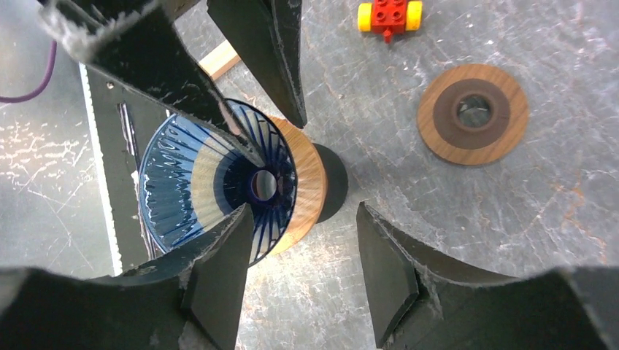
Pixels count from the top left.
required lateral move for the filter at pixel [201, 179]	Left.
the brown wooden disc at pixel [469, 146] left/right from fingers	Right 15.9 cm.
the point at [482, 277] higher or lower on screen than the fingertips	Lower.
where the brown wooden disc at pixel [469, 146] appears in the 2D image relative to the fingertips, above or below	Above.
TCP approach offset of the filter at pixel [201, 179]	5.5 cm.
